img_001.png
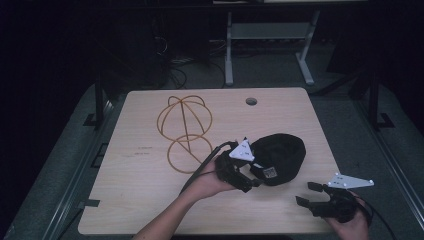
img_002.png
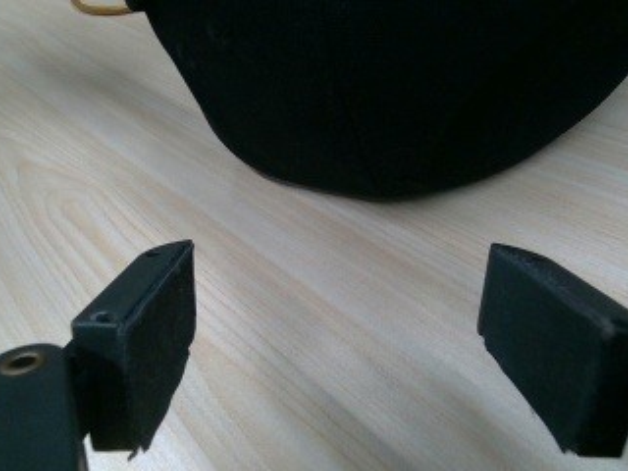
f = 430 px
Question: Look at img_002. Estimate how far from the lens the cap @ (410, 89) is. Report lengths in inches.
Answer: 4.6

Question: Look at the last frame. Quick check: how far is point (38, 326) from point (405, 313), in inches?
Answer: 5.3

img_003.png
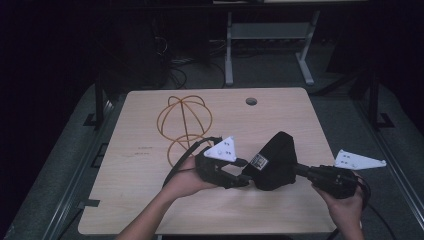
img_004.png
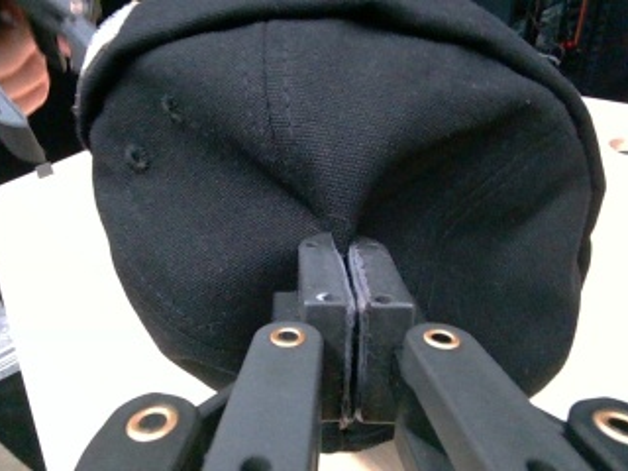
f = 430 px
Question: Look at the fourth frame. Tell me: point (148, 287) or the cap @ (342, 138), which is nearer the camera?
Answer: cap @ (342, 138)

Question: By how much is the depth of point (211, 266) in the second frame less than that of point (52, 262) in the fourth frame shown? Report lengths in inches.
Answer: 9.4

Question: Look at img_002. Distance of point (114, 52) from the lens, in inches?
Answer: 10.9

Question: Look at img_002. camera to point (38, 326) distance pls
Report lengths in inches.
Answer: 6.2

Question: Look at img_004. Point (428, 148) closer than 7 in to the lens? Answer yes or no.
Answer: yes

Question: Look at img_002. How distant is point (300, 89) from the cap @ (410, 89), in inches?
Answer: 1.2

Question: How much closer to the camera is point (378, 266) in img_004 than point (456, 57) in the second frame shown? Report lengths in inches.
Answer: 0.9

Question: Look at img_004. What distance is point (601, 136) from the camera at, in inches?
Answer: 16.4

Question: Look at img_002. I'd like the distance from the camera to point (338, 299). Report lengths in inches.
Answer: 5.5

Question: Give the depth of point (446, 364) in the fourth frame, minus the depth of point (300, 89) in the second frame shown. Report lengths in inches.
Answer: -2.3

